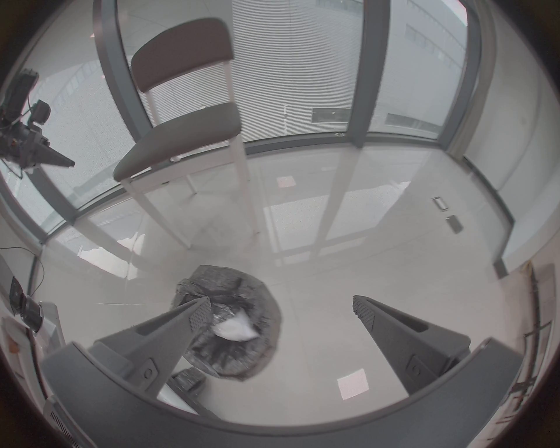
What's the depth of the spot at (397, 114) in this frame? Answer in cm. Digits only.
94.2
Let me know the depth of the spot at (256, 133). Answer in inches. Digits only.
38.2
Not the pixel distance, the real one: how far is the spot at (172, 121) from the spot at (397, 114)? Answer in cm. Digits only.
165.9
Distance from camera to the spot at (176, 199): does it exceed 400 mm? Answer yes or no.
Yes.
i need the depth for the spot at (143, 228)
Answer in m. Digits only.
0.698
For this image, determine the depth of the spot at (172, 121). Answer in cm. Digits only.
41.3
